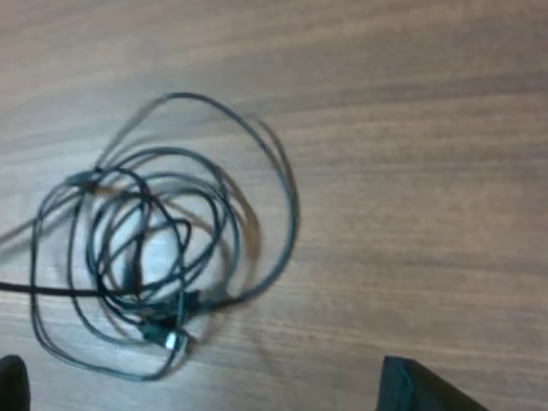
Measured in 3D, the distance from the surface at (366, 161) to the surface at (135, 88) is 20.5 cm.
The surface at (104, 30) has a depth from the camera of 43.8 cm.
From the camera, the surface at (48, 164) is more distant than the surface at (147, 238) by 5.9 cm.
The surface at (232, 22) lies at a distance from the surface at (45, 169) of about 20.2 cm.
